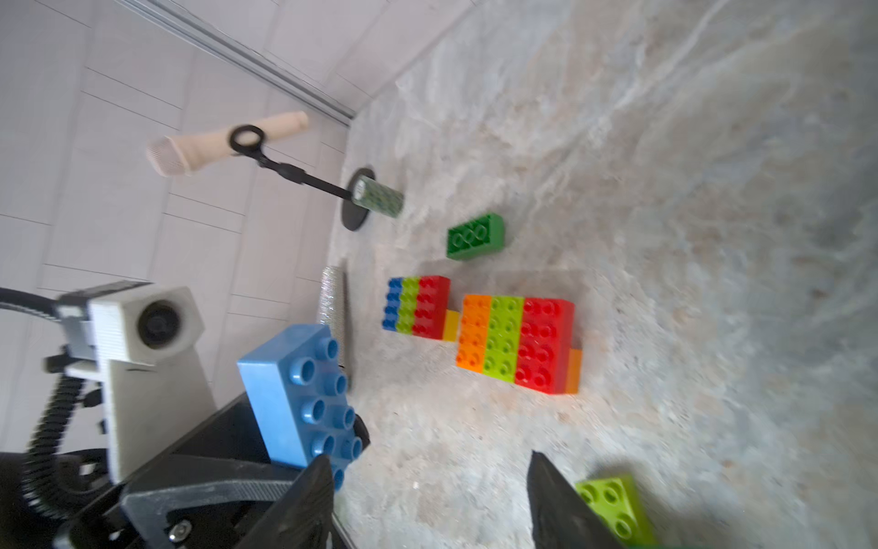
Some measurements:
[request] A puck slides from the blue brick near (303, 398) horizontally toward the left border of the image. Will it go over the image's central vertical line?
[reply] No.
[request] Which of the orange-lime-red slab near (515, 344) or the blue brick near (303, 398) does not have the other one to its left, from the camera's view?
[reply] The blue brick.
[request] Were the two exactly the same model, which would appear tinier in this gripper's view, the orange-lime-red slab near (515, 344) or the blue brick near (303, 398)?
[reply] The orange-lime-red slab.
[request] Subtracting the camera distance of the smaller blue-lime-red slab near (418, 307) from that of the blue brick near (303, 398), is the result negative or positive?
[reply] Negative.
